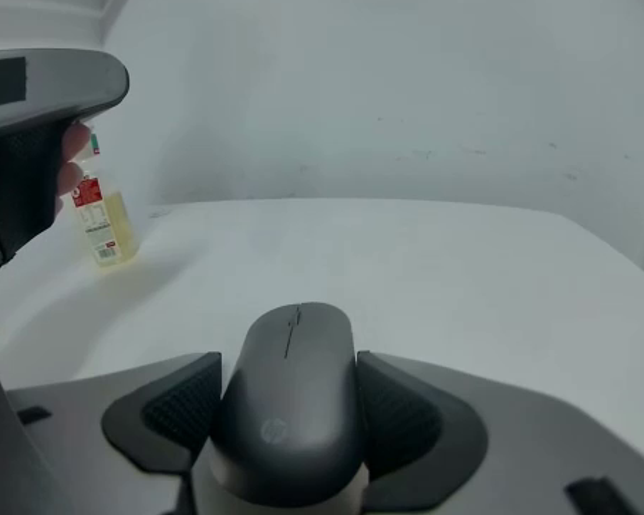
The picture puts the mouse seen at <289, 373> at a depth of seventy-nine millimetres.
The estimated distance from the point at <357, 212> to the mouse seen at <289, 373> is three hundred seventy-three millimetres.
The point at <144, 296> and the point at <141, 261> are ninety-five millimetres apart.
